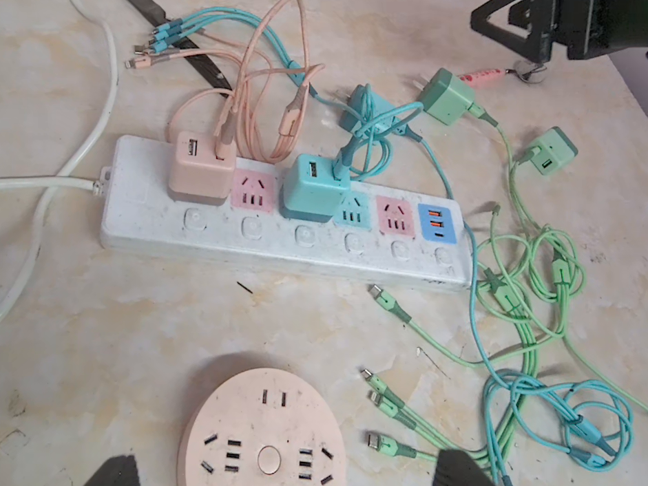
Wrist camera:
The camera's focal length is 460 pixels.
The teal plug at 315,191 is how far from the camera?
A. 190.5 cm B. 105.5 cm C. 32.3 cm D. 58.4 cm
C.
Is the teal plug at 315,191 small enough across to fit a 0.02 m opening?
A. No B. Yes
A.
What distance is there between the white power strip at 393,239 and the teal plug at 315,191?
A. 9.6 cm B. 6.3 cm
A.
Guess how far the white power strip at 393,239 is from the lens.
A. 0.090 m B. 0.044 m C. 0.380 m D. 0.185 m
C.
